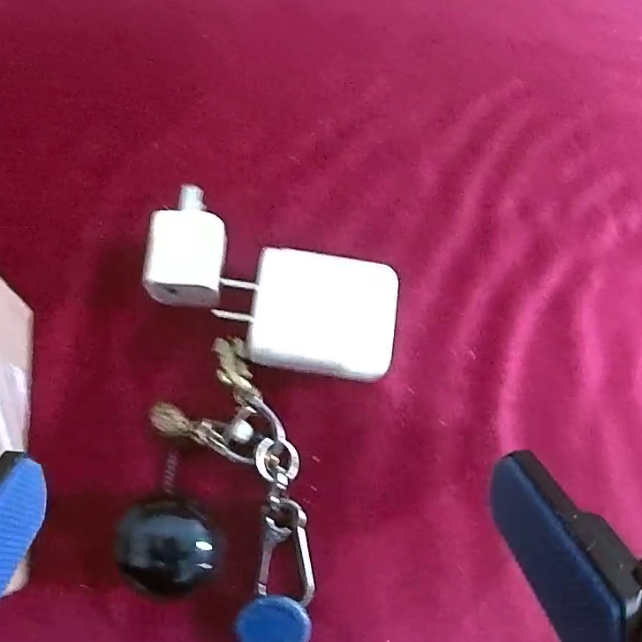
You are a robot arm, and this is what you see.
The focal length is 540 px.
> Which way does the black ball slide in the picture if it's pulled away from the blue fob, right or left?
left
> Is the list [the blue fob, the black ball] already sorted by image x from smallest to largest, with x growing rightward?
no
